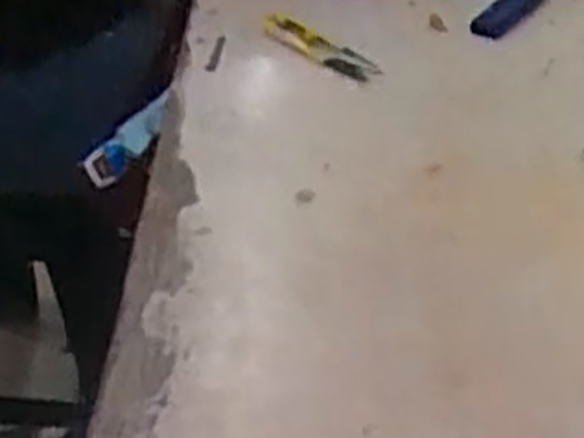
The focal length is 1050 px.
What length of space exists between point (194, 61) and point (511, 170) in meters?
0.28

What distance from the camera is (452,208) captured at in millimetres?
572

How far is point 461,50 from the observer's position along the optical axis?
66.6 centimetres

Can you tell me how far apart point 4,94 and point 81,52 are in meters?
0.11

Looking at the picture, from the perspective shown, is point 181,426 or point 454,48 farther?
point 454,48

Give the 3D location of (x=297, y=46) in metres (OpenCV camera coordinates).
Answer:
(0.004, -0.118, 0.714)

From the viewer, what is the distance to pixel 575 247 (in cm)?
52.4

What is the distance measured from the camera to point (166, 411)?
46.0cm

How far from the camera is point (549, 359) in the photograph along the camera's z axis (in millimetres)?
464

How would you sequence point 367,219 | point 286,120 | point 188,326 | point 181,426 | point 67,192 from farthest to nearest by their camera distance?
point 67,192, point 286,120, point 367,219, point 188,326, point 181,426

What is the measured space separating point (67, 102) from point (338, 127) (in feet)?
1.59

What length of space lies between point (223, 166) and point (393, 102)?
0.11 m

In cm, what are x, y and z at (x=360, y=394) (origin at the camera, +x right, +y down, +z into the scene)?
(3.0, 7.8, 46.5)

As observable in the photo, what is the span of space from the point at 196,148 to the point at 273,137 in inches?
1.83

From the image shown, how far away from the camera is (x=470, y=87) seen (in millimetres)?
629

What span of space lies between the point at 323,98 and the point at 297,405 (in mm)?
253

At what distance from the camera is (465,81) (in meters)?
0.63

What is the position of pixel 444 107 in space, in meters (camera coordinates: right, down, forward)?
(0.091, -0.066, 0.615)

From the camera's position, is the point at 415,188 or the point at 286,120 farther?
the point at 286,120

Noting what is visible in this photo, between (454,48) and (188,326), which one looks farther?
(454,48)

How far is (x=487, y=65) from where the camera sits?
649 millimetres

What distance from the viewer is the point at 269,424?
456 millimetres

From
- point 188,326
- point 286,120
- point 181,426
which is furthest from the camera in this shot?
point 286,120
